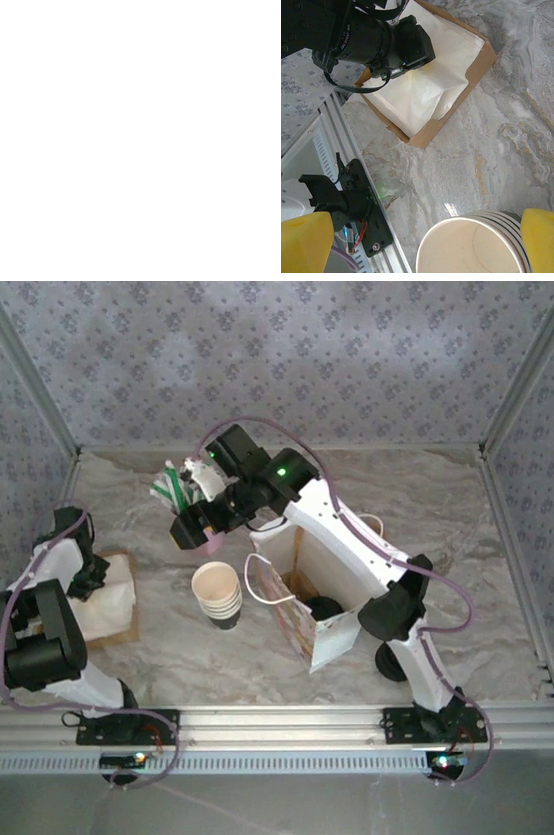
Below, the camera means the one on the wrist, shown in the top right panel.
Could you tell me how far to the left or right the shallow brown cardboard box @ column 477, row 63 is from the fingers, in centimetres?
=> Roughly 8.3 cm to the right for the shallow brown cardboard box @ column 477, row 63.
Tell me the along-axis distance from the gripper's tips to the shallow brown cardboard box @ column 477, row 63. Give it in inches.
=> The shallow brown cardboard box @ column 477, row 63 is 11.3 in ahead.
